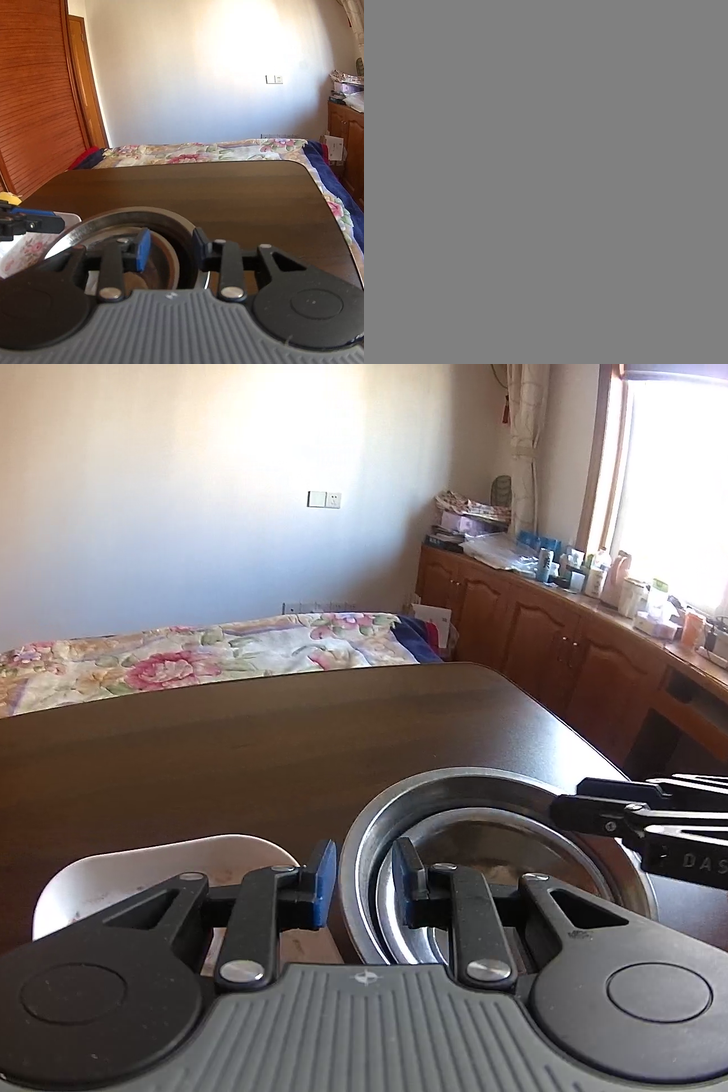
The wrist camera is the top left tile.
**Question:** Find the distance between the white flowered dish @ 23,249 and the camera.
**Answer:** 0.25 metres

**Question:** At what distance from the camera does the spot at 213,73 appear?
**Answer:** 1.85 metres

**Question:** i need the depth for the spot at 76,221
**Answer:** 0.28 metres

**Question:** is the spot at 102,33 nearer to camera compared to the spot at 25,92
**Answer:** Nope

